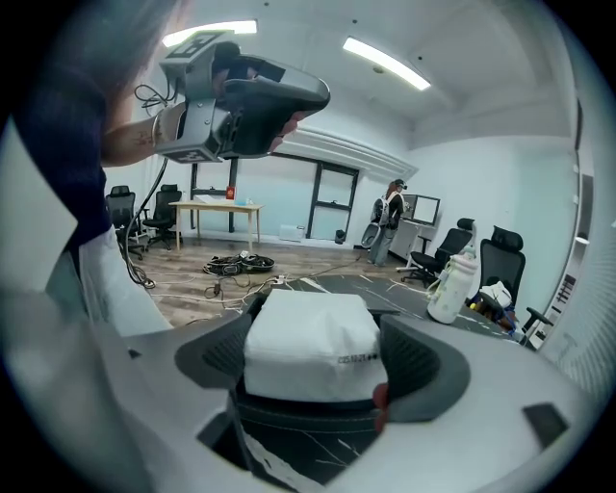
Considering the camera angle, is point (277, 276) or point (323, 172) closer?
point (277, 276)

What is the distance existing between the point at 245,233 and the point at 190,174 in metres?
1.76

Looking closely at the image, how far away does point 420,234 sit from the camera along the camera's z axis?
2.21m

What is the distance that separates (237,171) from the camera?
2.56m

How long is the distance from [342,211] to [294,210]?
1133 millimetres

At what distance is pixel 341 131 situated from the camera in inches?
95.39

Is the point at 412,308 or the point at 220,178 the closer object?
the point at 412,308

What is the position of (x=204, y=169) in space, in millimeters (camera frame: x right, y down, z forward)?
(-2252, -1537, 2361)

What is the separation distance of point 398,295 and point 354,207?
3086mm

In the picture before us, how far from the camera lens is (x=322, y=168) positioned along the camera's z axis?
9.496ft

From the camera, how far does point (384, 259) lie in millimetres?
2500

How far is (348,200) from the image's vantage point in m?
3.30

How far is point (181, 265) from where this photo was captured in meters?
1.49

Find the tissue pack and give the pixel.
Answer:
(311,339)

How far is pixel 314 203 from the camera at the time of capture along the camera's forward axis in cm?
312.2

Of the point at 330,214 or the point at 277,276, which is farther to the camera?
the point at 330,214

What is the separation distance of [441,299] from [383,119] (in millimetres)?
3822

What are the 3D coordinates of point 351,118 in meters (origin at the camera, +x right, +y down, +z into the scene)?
(0.770, -2.568, 2.352)
